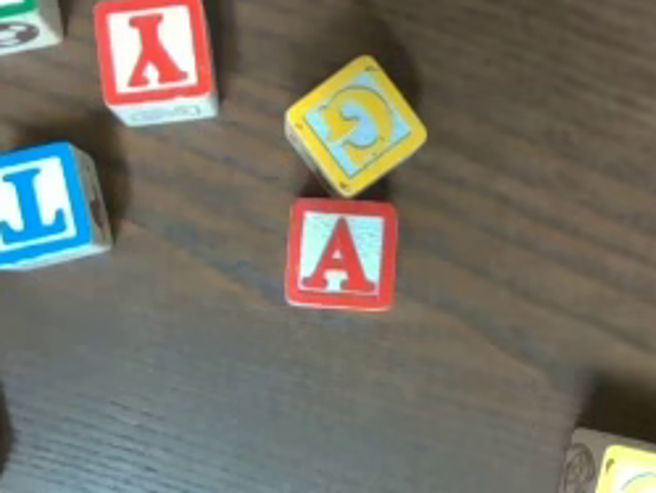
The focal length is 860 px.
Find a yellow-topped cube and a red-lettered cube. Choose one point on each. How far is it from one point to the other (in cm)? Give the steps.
Yellow-topped cube: pixel (354, 125), depth ≈ 24.1 cm
Red-lettered cube: pixel (154, 32), depth ≈ 23.9 cm
Offset across the image ≈ 6.1 cm
Depth offset = 24.1 - 23.9 = 0.2 cm
Distance = √(offset across the image² + depth offset²) = √(6.1² + 0.2²) = 6.1 cm
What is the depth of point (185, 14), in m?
0.239
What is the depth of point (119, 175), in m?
0.268
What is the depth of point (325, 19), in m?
0.272
